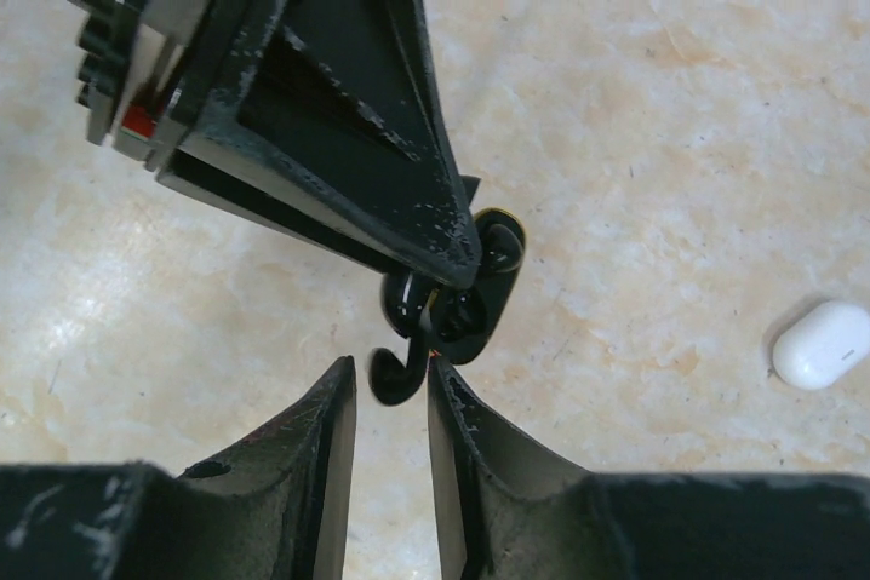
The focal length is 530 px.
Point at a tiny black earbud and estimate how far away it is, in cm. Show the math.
Location: (501, 242)
Opposite edges: (501, 224), (501, 273)
Size in the image = 273 - 224 = 49 px
Physical size ~ 1.5 cm
Depth = focal length * physical size / size in the image = 530 * 1.5 / 49 = 16.2 cm
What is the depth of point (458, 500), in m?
0.077
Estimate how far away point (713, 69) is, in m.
0.349
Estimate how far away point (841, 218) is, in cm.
34.9
